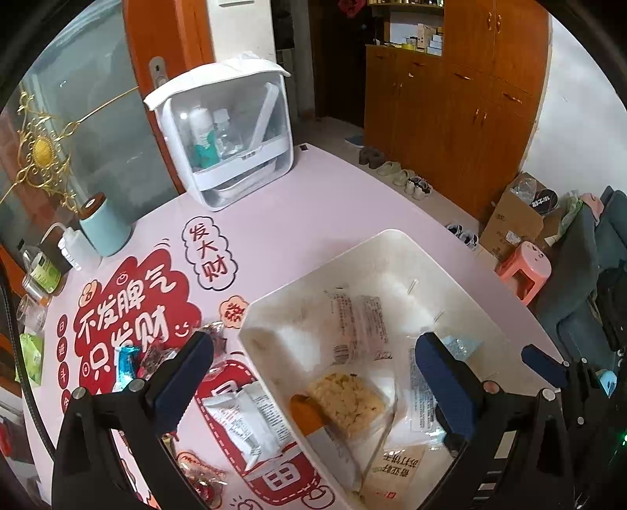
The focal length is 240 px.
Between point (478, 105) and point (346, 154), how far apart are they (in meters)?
1.30

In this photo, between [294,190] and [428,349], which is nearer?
[428,349]

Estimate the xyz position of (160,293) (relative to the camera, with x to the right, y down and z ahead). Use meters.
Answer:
(-0.272, 0.049, 0.372)

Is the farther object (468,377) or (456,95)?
(456,95)

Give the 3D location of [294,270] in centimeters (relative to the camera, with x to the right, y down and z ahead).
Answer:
(-2.7, 0.6, 38.8)

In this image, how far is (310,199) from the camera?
0.50 meters

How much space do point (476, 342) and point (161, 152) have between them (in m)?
0.74

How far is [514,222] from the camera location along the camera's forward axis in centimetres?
102.2

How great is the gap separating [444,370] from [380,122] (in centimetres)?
213.0

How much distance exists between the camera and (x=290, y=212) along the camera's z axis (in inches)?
18.67

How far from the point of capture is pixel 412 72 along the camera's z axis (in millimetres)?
1184

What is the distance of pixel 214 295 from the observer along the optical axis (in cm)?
36.5

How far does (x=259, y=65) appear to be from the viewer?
340 millimetres

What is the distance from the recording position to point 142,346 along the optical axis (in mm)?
309

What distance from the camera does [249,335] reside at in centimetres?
27.0

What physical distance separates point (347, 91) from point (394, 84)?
1132mm

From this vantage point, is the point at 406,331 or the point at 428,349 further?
the point at 406,331
